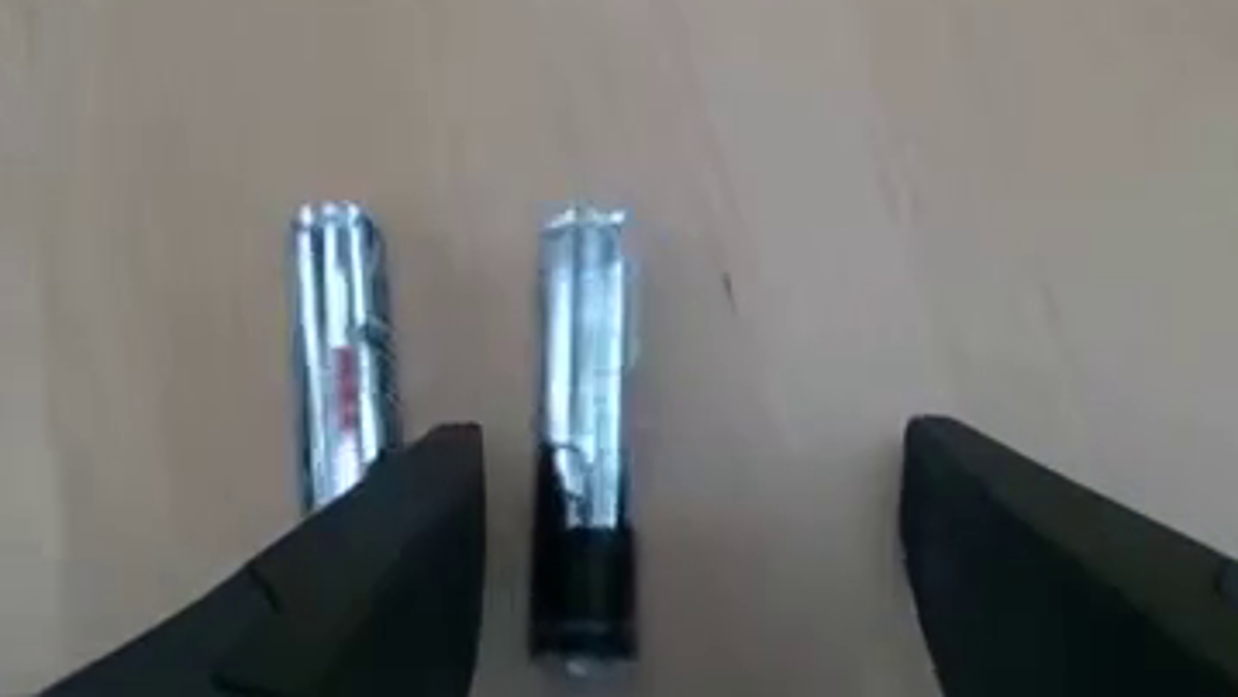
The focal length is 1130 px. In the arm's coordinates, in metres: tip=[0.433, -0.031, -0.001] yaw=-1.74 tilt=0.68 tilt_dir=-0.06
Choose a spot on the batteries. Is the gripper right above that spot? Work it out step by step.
Batteries: at (577, 436)
Spot straight below the gripper: (698, 483)
Offset right in the image ≈ -0.011 m
Offset up in the image ≈ 0.004 m
Image right, in the arm's axes = (cos(yaw), sin(yaw)) = (cos(-1.74), sin(-1.74)) = (-0.168, -0.986)
Image up, in the arm's axes = (-sin(yaw), cos(yaw)) = (0.986, -0.168)
Move = offset right × image right + offset up × image up = -0.011 × (-0.168, -0.986) + 0.004 × (0.986, -0.168) = (0.006, 0.010) m
Goal = tip + move = (0.433, -0.031) + (0.006, 0.010) = (0.439, -0.021) m
Length of the move = √(0.006² + 0.010²) = 0.012 m
Lined up (within 0.02 m)? 0.012 < 0.02, so yes
